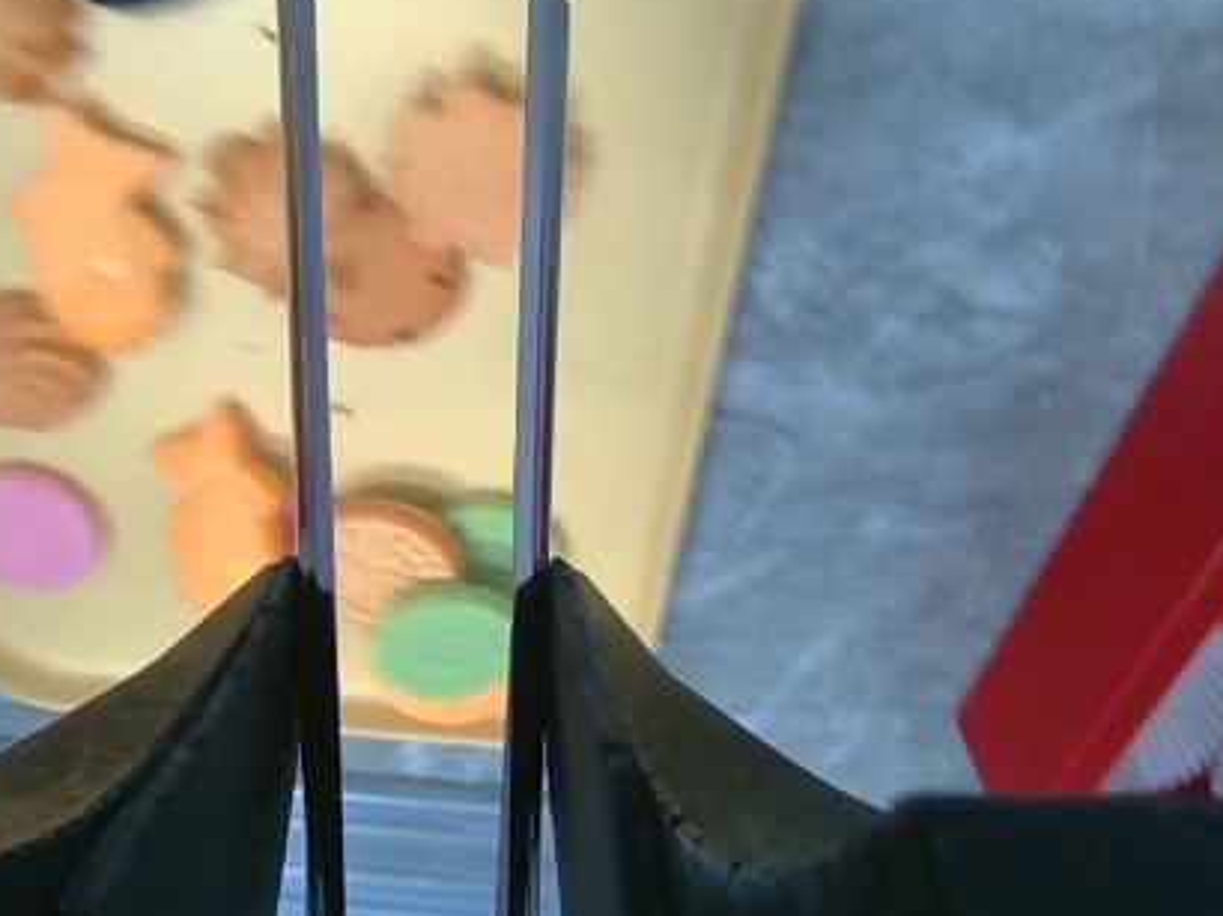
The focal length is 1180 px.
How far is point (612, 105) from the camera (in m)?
0.274
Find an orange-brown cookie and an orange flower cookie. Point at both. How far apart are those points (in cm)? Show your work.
Orange-brown cookie: at (13, 365), depth ≈ 30.8 cm
Orange flower cookie: at (234, 499), depth ≈ 32.2 cm
Difference in the image plane ≈ 6.6 cm
Depth difference = 32.2 − 30.8 = 1.4 cm
Total distance = √(difference in the image plane² + depth difference²) = √(6.6² + 1.4²) = 6.7 cm
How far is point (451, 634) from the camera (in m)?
0.335
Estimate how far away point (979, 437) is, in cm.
32.5
